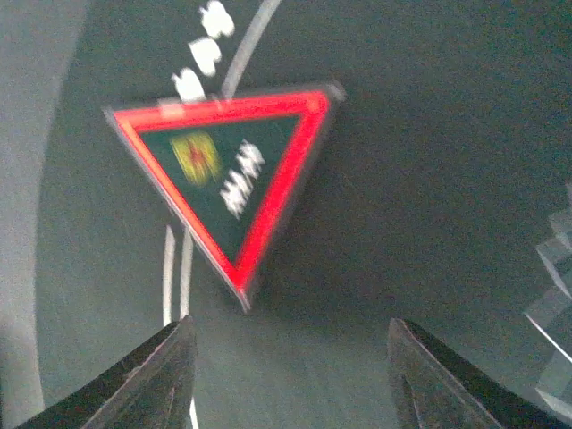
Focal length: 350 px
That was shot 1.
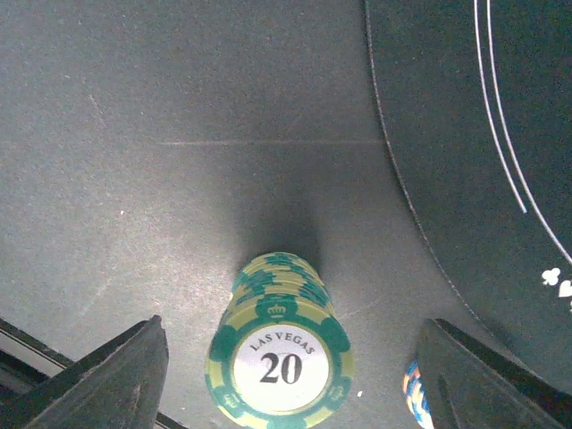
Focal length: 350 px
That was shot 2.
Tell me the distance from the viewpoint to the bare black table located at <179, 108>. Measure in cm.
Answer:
approximately 14.6 cm
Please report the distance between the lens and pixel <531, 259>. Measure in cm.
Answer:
approximately 16.2 cm
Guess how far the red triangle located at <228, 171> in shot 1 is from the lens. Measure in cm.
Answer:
approximately 9.8 cm
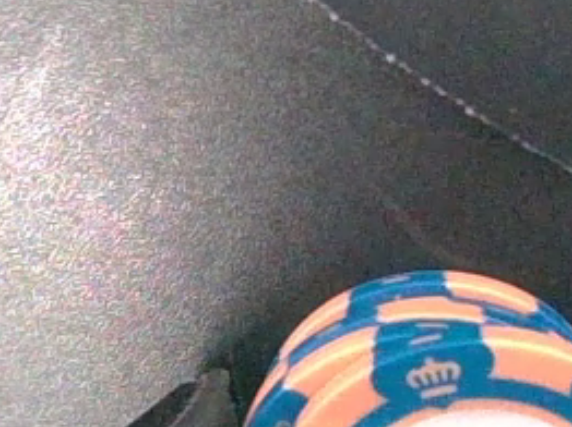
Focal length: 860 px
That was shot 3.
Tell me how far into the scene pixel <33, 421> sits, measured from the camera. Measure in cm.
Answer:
approximately 10.5 cm
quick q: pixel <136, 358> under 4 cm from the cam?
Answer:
no
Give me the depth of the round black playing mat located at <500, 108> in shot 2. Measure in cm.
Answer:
approximately 14.9 cm
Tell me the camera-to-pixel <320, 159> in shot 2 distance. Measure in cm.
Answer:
approximately 15.2 cm
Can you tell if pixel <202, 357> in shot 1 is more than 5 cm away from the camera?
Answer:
yes
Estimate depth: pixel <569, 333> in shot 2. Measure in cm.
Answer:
approximately 17.0 cm
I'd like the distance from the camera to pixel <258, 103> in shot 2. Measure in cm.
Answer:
approximately 14.7 cm
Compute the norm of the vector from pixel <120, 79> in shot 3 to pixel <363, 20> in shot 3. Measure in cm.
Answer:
approximately 2.6 cm
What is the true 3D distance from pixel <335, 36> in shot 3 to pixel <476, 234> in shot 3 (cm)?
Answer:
approximately 2.6 cm
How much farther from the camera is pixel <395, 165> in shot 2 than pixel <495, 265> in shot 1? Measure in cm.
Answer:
4.4 cm
